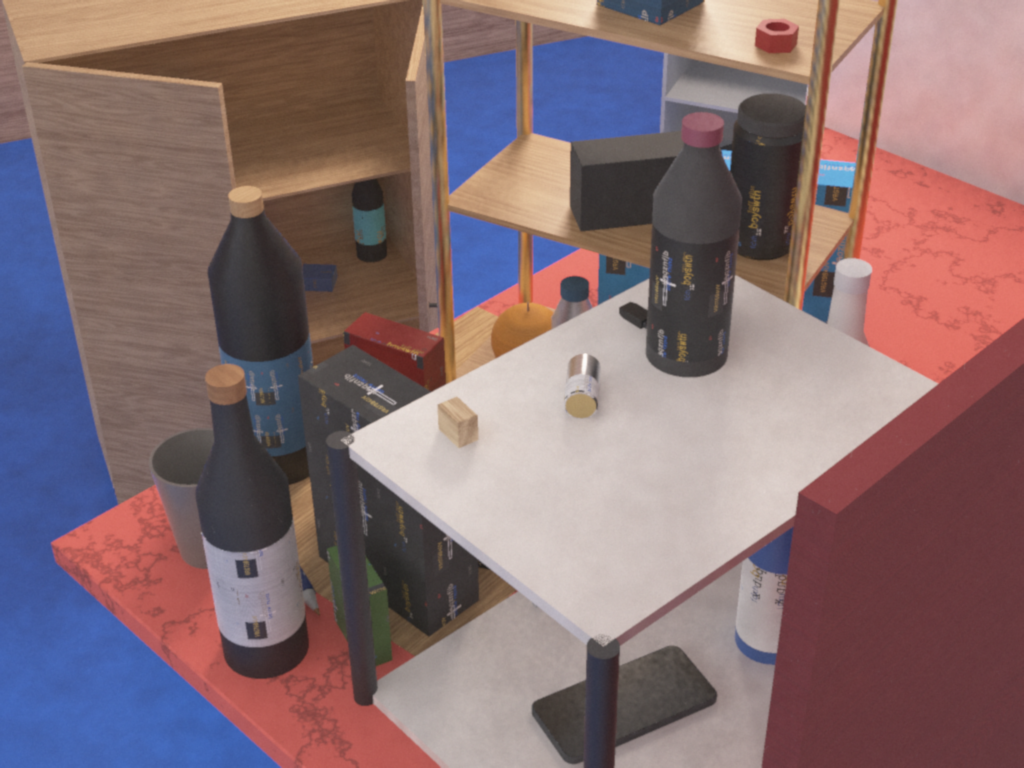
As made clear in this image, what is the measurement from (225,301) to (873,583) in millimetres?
839

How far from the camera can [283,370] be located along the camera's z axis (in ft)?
4.779

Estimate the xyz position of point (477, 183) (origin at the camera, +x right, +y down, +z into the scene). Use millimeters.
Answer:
(-35, -205, 1566)

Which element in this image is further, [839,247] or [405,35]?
[405,35]

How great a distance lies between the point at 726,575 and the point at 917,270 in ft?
1.993

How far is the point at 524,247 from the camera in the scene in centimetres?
173.4

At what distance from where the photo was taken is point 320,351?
3.151m

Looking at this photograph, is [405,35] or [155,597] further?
[405,35]

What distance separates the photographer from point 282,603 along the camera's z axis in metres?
1.291

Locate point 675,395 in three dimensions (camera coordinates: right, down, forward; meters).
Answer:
(0.127, 0.009, 1.184)

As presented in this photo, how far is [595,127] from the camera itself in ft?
13.421

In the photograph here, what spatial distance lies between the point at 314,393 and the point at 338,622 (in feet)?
0.704

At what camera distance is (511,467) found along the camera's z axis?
1116 mm

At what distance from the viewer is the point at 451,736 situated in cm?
126.5

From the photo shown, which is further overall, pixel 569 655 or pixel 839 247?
pixel 839 247

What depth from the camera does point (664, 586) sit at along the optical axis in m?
1.016

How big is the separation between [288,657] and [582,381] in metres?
0.385
